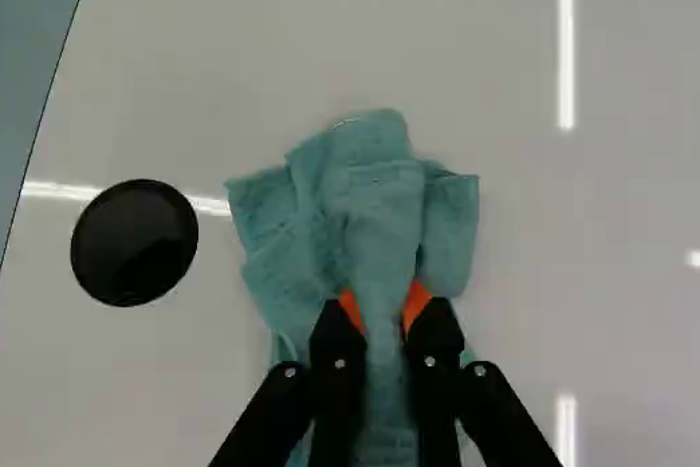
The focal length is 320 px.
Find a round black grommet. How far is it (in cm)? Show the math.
Pixel: (134, 243)
Edges: (70, 242), (197, 242)
Size in the image = 197 − 70 = 127 px
True size ≈ 9.3 cm
Depth = focal length × true size ÷ size in the image = 320 × 9.3 ÷ 127 = 23.4 cm
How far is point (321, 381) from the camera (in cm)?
11.8
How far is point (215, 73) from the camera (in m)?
0.252
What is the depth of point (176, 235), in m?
0.225
